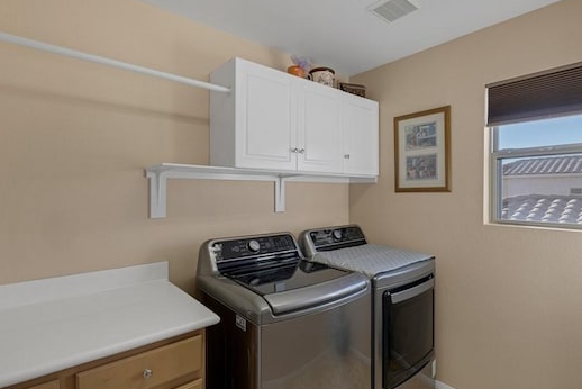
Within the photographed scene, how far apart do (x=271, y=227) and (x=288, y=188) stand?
0.34 meters

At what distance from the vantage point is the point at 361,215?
2653 mm

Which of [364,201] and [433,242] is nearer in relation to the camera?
[433,242]

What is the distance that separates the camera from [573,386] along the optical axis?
1.67 m

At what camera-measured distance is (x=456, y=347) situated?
2093mm

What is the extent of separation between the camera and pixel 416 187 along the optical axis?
7.55ft

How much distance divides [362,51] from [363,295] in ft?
5.70

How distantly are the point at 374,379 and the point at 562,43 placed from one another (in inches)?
82.8

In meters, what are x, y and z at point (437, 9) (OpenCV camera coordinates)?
(0.84, -1.07, 1.76)

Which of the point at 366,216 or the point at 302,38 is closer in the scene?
the point at 302,38

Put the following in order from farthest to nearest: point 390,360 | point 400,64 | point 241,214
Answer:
point 400,64 → point 241,214 → point 390,360

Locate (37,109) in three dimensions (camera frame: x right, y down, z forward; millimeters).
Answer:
(-1178, -393, 1328)

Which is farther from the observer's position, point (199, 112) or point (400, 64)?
point (400, 64)

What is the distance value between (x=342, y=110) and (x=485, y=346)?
5.99ft

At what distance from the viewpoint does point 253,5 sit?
167 centimetres

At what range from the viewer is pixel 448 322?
2135 mm

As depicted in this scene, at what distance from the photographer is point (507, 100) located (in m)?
1.90

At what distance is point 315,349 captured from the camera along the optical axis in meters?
1.37

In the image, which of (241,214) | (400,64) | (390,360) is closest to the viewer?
(390,360)

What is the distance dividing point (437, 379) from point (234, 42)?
2.76 metres

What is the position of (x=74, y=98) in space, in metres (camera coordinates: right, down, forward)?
(-1.07, -0.47, 1.42)

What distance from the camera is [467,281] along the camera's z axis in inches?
80.5

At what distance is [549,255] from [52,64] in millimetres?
2781
